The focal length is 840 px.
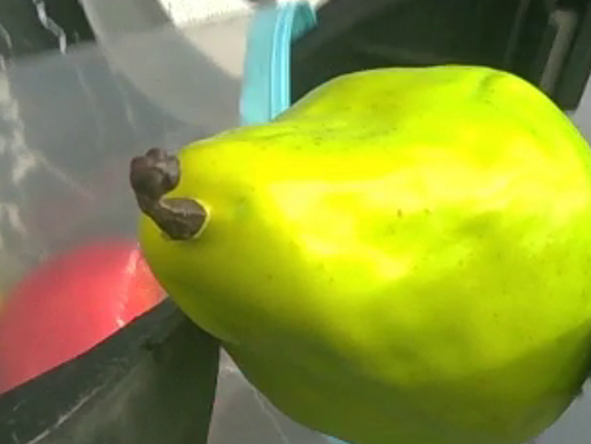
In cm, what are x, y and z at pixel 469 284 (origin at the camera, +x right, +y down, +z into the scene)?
(2.3, 0.8, 11.0)

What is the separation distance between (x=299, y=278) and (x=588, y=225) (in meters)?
0.047

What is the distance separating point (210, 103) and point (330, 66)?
4.2 cm

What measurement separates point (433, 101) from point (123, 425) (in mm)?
60

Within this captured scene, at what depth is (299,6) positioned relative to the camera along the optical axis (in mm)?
269

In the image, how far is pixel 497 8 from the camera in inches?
10.15

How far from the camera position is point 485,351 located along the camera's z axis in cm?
11.4

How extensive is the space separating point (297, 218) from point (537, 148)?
40mm

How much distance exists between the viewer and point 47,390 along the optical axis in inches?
3.82

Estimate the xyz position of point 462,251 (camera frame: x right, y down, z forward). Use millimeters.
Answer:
(22, 4, 109)

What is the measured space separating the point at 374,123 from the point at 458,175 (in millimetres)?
14

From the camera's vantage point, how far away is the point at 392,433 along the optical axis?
12.3cm

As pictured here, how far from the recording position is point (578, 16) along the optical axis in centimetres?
24.9

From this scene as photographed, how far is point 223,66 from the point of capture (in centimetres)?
28.4

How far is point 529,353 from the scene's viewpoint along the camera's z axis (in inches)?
4.61

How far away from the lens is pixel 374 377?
11.1 centimetres

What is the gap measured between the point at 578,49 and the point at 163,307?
0.180 meters

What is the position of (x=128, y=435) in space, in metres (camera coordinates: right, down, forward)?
(-0.019, 0.024, 0.100)
